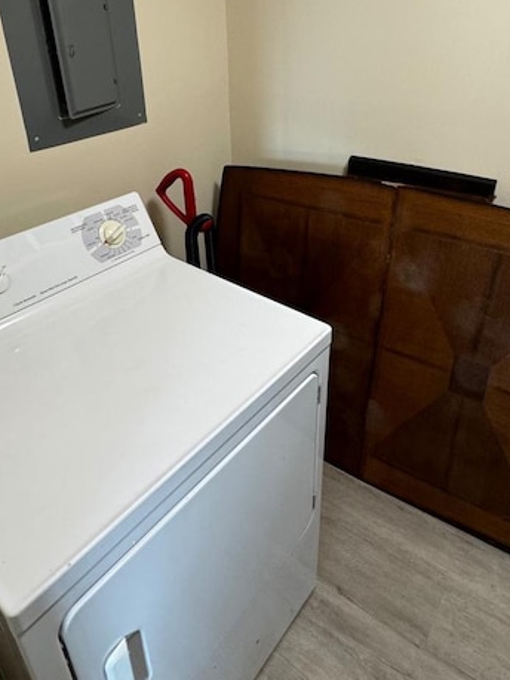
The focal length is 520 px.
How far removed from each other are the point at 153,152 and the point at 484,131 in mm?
1044

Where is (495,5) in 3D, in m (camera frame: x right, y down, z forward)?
(0.64, -0.89, 1.20)

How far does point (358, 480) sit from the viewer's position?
2000 mm

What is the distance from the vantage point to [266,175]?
1718mm

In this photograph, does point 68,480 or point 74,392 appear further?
point 74,392

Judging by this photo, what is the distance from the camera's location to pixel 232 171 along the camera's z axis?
5.88 feet

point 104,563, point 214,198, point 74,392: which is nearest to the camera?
point 104,563

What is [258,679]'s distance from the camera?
1.55 m

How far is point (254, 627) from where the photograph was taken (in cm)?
138

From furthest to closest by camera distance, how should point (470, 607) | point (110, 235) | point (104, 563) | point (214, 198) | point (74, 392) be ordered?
point (214, 198)
point (470, 607)
point (110, 235)
point (74, 392)
point (104, 563)

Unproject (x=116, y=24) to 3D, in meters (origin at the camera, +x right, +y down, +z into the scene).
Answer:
(-0.40, -0.91, 1.34)

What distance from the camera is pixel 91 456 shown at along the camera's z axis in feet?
2.95

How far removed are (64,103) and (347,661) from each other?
5.49 feet

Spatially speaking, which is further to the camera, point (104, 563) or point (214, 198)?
point (214, 198)

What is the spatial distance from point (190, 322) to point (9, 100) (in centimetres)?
75

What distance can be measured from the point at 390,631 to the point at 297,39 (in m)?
1.79

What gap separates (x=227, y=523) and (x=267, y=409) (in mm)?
217

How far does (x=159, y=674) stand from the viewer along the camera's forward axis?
1.07 metres

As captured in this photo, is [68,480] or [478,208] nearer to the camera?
[68,480]

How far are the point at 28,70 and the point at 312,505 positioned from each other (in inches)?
51.8

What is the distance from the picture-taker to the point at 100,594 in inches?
32.6

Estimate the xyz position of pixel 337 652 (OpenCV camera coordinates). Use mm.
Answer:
(225, 798, 1589)

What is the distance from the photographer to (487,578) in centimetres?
171
